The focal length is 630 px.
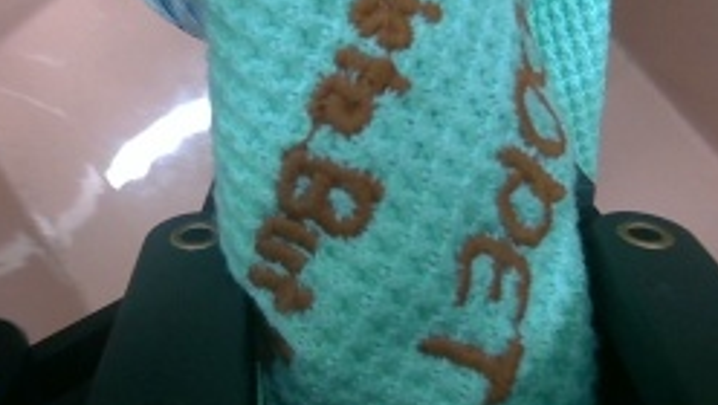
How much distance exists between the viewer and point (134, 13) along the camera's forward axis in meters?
0.21

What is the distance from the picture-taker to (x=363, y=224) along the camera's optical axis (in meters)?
0.07

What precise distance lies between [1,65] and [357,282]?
0.20 metres

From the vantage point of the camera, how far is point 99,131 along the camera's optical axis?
20.9 cm

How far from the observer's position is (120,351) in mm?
62

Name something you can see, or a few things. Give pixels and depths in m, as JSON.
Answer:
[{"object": "towel", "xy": [409, 131], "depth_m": 0.065}]

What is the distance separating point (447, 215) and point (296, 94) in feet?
0.07

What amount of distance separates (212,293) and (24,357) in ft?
0.06

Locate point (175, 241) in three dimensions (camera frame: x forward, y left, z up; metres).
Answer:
(0.080, 0.023, -0.005)

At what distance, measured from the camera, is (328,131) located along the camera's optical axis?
0.210 feet

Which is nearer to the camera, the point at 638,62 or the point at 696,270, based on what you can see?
the point at 696,270

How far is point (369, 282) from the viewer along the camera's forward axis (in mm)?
66

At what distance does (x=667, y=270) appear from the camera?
0.243 ft

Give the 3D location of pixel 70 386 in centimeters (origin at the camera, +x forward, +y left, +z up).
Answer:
(7.2, 3.3, -2.1)

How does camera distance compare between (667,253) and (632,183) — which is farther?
(632,183)

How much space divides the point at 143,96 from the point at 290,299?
0.535ft

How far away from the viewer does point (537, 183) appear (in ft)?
0.23
